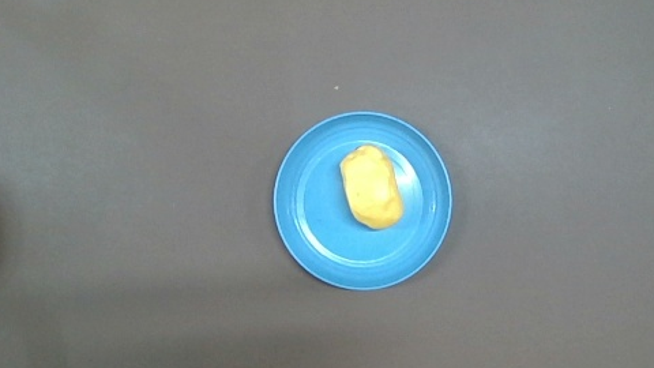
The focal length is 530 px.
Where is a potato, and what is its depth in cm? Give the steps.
Location: (372, 187)
Endpoints: (360, 146), (381, 227)
Apparent span = √((381 − 360)² + (227 − 146)²) = 84 px
Real span ≈ 9.2 cm
Distance = focal length × real span ÷ apparent span = 530 × 9.2 ÷ 84 = 58.0 cm
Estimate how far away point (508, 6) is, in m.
0.590
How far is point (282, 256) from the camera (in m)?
0.607
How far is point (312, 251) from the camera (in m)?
0.596
